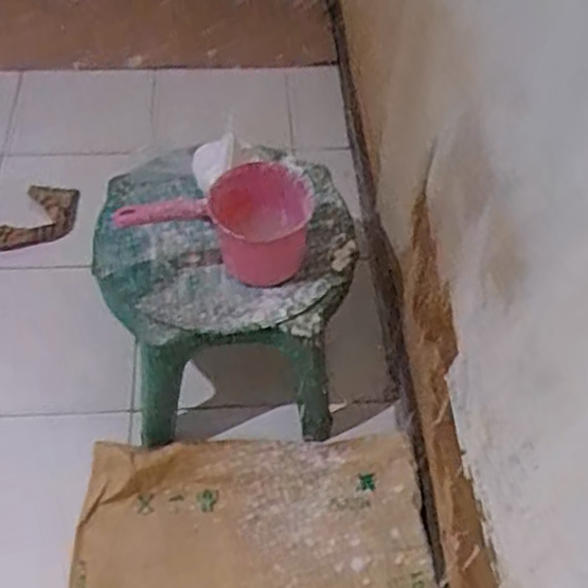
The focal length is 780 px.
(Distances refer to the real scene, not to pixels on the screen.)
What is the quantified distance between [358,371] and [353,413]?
7.0cm

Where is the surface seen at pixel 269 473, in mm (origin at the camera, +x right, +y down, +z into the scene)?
(-36, 262, 1145)

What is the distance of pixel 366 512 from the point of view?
1.134 metres

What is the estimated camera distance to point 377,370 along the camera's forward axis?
49.59 inches

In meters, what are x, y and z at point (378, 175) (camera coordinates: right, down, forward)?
(0.157, -0.220, 1.433)

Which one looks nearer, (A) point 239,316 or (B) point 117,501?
(A) point 239,316

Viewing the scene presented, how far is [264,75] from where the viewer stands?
157.9 cm

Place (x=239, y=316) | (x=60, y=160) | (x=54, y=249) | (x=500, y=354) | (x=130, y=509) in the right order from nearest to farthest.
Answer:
(x=500, y=354) → (x=239, y=316) → (x=130, y=509) → (x=54, y=249) → (x=60, y=160)

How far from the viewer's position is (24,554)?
121.9cm

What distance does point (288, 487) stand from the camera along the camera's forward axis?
1142 mm

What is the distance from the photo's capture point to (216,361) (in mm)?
1203

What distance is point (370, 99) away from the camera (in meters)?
1.505

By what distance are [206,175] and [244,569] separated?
1.860 ft

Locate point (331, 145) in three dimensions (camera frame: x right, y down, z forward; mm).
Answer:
(79, -314, 1632)

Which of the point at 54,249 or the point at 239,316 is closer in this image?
the point at 239,316

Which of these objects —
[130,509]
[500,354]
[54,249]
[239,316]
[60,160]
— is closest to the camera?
[500,354]

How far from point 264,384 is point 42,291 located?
17.27 inches

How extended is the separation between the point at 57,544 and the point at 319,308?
586 mm

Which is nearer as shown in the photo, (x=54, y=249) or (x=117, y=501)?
(x=117, y=501)

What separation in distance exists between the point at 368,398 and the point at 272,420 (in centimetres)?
16.0

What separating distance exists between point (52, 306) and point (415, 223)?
636 mm

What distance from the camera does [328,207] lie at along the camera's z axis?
3.722 feet

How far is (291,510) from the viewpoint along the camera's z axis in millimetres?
1134
